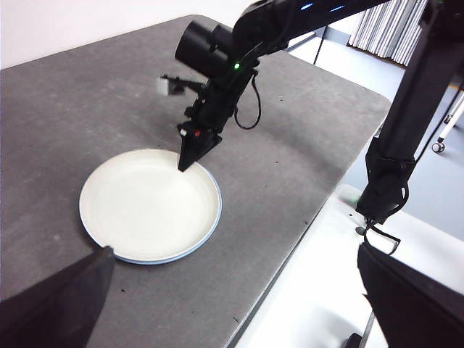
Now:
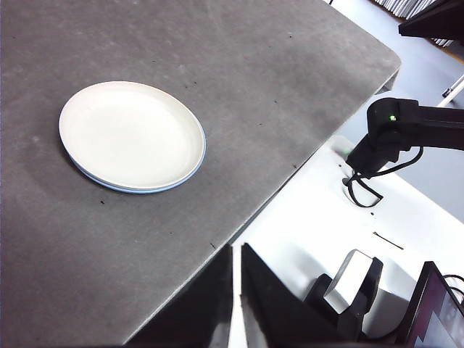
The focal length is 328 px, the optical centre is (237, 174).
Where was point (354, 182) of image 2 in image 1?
[369, 230]
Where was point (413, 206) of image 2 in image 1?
[434, 244]
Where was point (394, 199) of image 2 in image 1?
[412, 240]
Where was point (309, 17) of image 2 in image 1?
[295, 79]
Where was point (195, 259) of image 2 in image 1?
[220, 336]
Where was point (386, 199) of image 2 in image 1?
[403, 241]
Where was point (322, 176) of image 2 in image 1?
[334, 228]
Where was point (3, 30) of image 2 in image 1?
[21, 140]
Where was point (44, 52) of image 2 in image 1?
[59, 154]
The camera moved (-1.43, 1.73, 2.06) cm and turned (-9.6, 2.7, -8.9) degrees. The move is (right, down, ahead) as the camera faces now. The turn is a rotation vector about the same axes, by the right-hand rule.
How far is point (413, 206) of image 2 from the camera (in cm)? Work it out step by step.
In image 1: (434, 244)
Lens distortion: small
With the camera's turn undone = (434, 244) rotated by (9.6, -2.7, 8.9) degrees = (400, 214)
Shift in x = 400 - 413 = -13 px
Pixels from centre = 400 - 237 = 163 px
Depth = (focal length · move right - pixels from centre · move ahead) / shift = (328 · (-1.43) - 163 · 2.06) / (-13) = (-469.04 - 335.78) / (-13) = -804.82 / (-13) = 61.9 cm
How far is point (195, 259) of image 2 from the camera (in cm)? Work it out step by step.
In image 1: (220, 336)
Lens distortion: small
With the camera's turn undone = (220, 336) rotated by (9.6, -2.7, 8.9) degrees = (187, 268)
Shift in y = 268 - 259 = 9 px, too small to triangulate
Estimated depth ≈ 43.7 cm
